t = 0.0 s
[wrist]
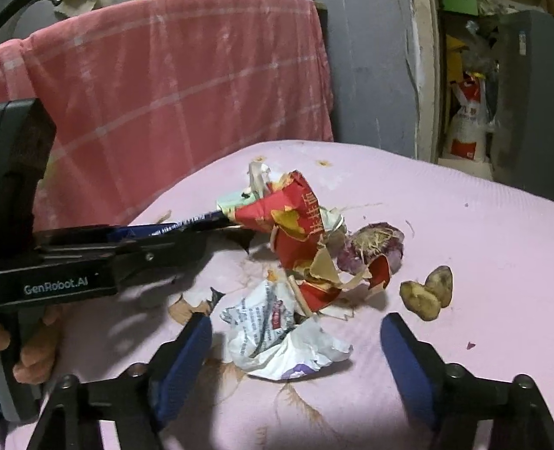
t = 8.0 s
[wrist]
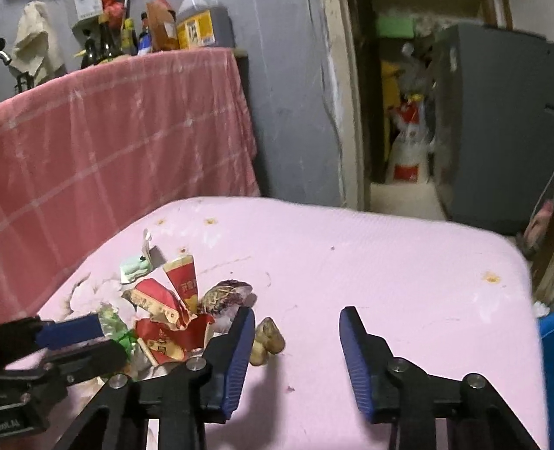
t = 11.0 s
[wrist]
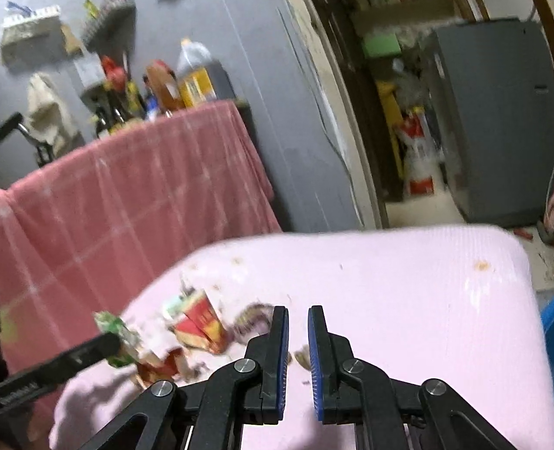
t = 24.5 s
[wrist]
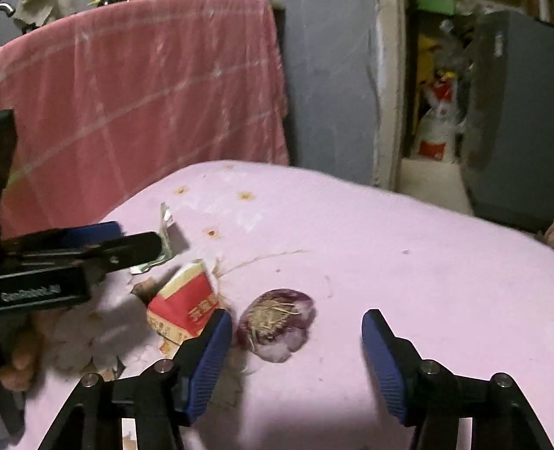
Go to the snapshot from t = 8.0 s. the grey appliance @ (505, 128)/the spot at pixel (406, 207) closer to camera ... the grey appliance @ (505, 128)
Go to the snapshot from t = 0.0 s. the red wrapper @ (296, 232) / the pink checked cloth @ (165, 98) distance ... 0.25 m
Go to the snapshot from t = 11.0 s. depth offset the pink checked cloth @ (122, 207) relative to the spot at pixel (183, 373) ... 0.20 m
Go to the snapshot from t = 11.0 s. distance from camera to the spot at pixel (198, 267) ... 0.35 m
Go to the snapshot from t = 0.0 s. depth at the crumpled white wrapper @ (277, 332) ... 0.11 m
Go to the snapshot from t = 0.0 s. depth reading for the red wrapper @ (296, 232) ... 0.13 m
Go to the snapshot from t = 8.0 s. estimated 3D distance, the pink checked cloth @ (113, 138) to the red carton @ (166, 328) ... 0.31 m
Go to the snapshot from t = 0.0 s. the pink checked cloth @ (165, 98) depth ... 0.27 m
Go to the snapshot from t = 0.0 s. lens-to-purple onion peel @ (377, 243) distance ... 0.14 m
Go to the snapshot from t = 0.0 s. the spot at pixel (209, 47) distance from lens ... 0.29 m
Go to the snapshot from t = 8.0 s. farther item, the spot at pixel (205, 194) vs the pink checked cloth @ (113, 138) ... the spot at pixel (205, 194)
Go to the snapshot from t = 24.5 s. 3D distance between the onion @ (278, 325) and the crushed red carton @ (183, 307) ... 0.05 m
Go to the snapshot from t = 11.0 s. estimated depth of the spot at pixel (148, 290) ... 0.36 m
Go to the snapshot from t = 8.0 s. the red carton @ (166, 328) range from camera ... 0.14 m
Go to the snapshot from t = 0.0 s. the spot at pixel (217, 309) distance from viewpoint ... 0.14 m
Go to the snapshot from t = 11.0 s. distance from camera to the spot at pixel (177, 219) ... 0.46 m
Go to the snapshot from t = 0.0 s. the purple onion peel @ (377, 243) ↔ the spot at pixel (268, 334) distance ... 0.08 m
